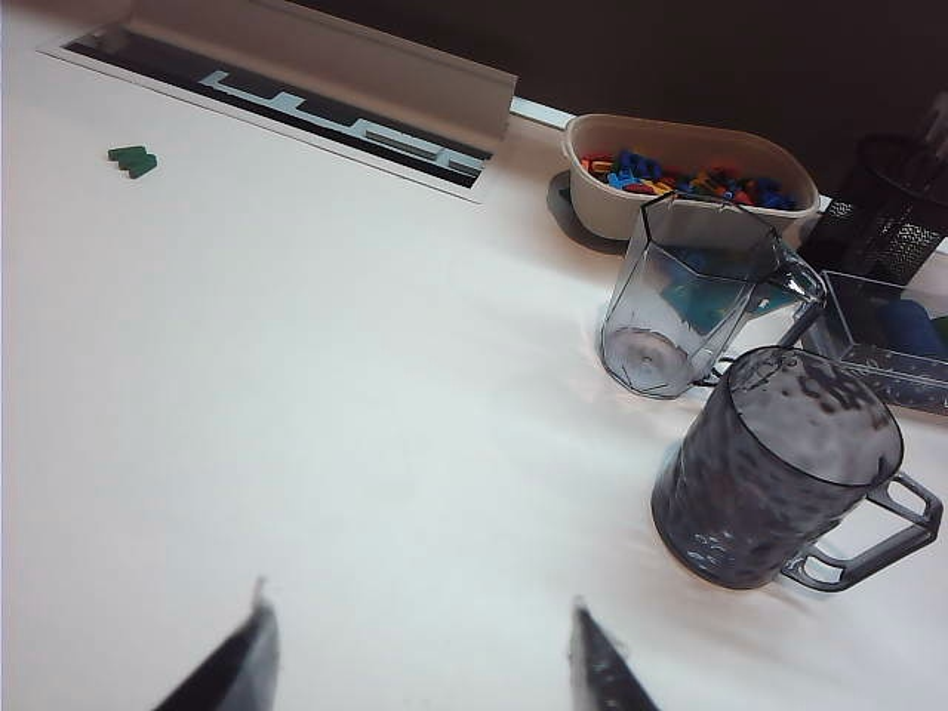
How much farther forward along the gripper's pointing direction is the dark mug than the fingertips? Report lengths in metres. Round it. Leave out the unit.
0.21
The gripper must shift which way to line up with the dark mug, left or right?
right
